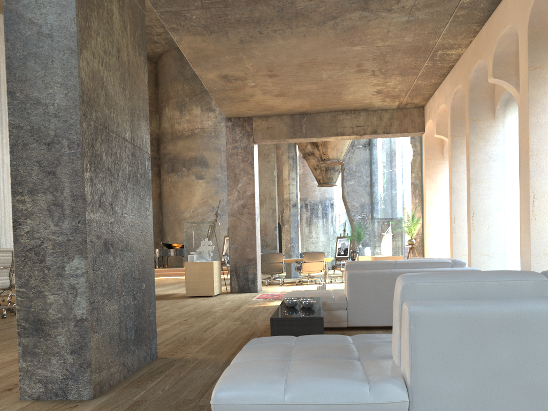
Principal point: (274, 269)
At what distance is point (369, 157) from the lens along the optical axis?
1638cm

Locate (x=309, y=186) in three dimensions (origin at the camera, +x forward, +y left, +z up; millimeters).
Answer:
(23514, -1753, 4130)

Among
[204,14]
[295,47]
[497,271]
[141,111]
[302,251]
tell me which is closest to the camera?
[497,271]

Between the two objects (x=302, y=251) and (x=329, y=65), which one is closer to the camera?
(x=329, y=65)

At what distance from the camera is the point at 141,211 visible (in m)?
3.54

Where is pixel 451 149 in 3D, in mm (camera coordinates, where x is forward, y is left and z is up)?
(8084, -3049, 2064)

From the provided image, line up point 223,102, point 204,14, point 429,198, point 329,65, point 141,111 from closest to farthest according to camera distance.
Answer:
point 141,111, point 204,14, point 329,65, point 223,102, point 429,198

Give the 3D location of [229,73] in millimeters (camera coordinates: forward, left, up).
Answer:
(7819, 734, 3251)

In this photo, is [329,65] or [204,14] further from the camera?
[329,65]

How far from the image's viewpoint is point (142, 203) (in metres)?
3.56

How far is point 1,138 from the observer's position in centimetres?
1476

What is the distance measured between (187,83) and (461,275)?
24.7m

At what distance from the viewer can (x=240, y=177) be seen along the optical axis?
33.9 feet

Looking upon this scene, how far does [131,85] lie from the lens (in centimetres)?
342

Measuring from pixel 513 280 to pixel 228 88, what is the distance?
7.75m

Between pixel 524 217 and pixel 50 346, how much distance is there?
16.3 feet

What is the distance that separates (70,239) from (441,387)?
2.13 meters

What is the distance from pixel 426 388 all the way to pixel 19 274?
2.32 meters

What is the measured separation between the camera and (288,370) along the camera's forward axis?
1.79m

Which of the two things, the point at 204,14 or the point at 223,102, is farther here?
the point at 223,102

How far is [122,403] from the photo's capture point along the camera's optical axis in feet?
8.59

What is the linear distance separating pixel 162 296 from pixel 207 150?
50.5 ft

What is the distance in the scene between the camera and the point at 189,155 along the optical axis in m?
24.0
